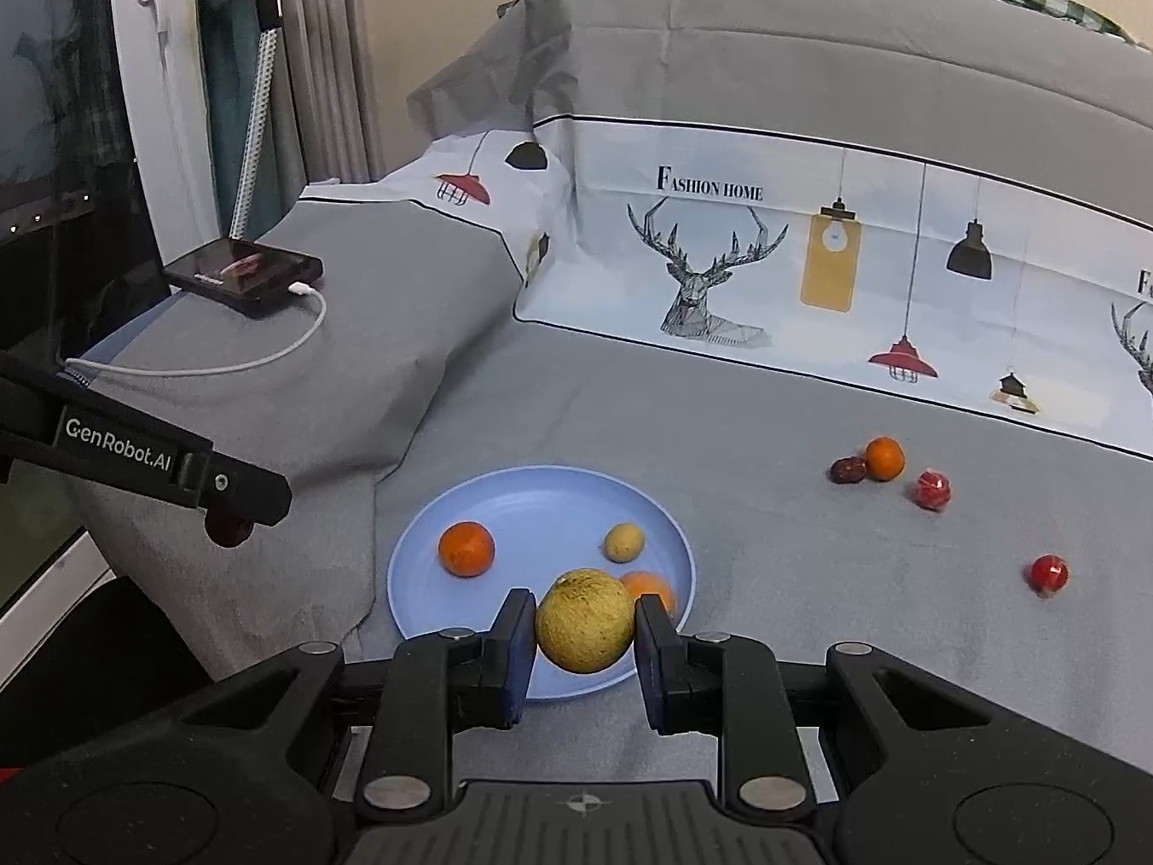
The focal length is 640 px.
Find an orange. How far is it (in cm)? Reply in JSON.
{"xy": [466, 550], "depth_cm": 41.3}
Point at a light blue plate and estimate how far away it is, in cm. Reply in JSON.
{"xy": [547, 516], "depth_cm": 46.9}
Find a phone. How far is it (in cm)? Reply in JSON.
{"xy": [248, 277], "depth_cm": 43.8}
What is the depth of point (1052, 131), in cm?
51.4
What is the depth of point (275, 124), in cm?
82.8
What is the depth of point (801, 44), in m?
0.594
